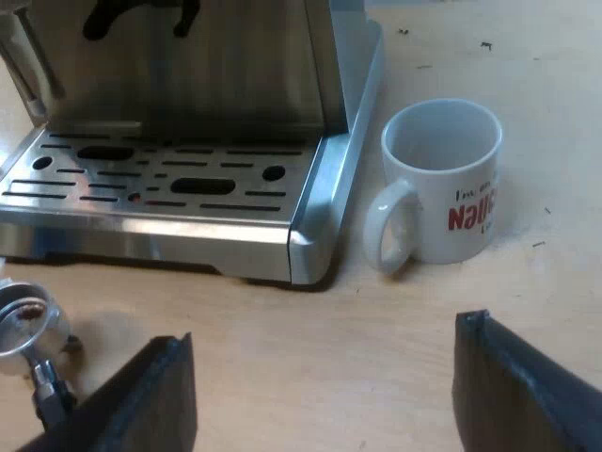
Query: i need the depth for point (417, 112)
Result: 42.8 centimeters
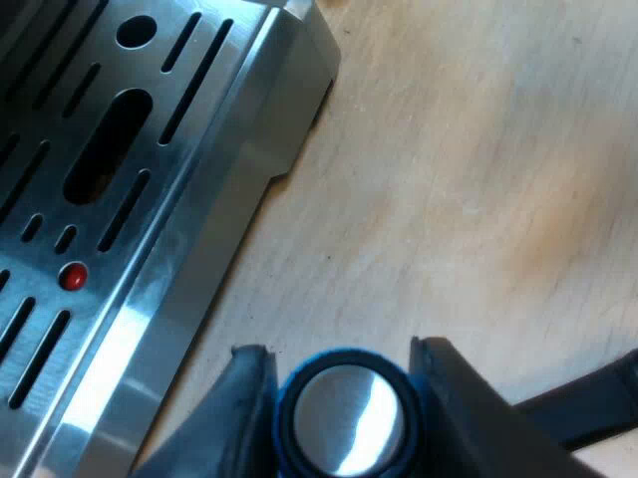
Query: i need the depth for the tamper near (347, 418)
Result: 9.8 centimeters
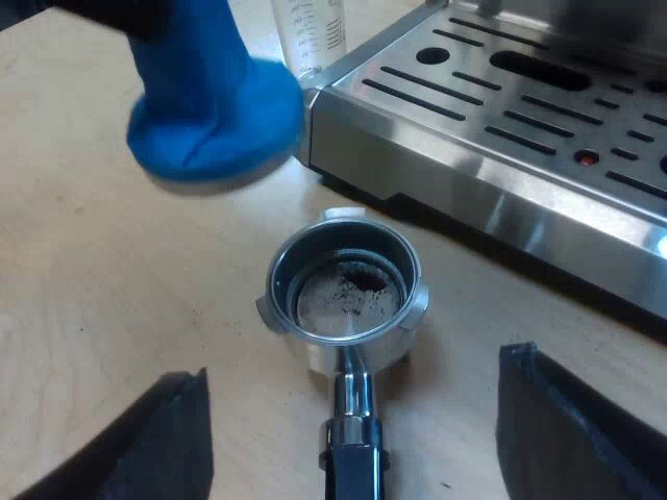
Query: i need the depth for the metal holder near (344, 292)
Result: 26.1 centimeters
